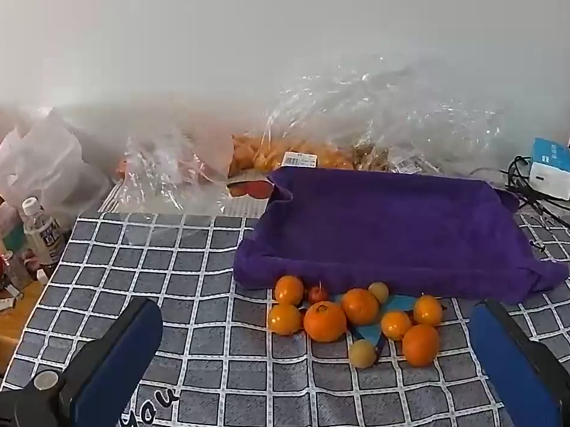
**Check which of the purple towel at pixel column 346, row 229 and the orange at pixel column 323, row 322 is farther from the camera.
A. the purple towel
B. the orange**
A

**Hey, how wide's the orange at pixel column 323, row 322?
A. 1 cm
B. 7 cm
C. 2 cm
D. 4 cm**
D

